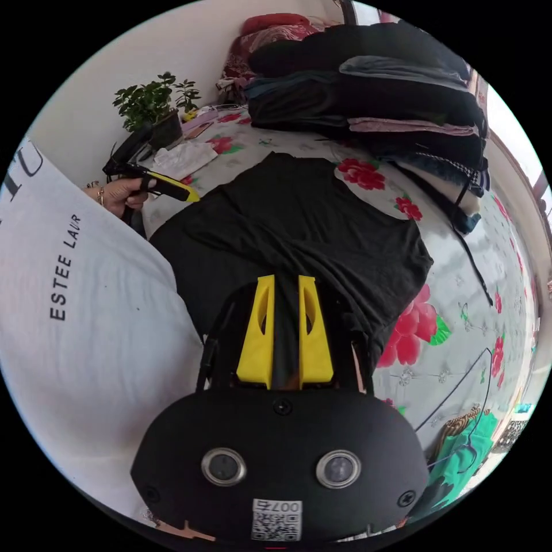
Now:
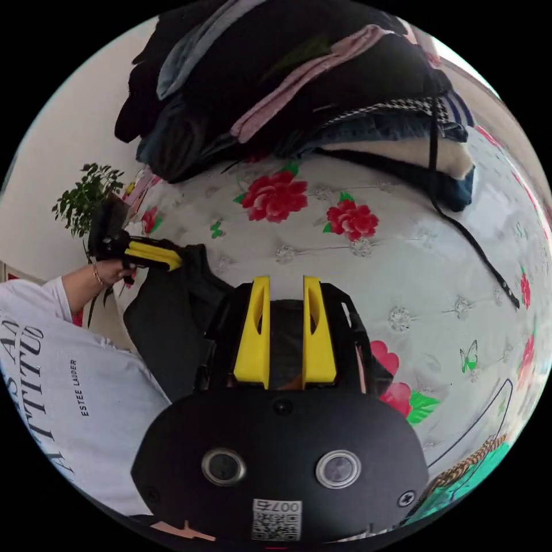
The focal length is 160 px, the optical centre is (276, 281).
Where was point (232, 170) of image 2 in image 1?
[325, 143]
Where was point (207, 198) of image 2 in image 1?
[302, 150]
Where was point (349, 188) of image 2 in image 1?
[409, 192]
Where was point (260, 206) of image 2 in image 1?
[353, 175]
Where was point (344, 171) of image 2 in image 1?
[406, 182]
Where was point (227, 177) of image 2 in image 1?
[321, 145]
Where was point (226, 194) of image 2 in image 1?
[322, 156]
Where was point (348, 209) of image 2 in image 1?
[407, 202]
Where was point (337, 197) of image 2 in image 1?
[402, 193]
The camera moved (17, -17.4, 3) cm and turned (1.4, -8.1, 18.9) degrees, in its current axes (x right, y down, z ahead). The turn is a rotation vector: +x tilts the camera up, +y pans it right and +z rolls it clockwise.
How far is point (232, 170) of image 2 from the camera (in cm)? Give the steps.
In image 1: (325, 143)
Lens distortion: too large to triangulate
Depth ≈ 34.1 cm
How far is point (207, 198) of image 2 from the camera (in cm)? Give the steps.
In image 1: (302, 150)
Lens distortion: too large to triangulate
Depth ≈ 34.1 cm
